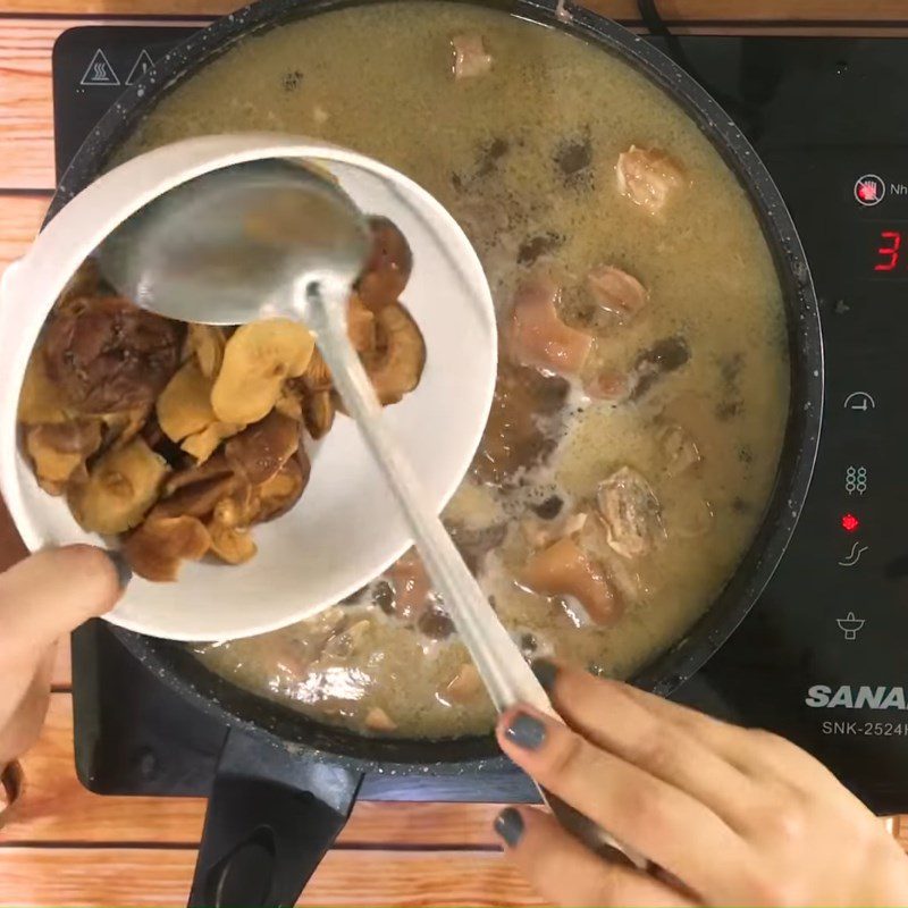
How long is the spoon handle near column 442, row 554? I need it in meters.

Approx. 0.205 m.

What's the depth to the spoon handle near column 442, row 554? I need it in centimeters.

Approx. 46.2 cm.

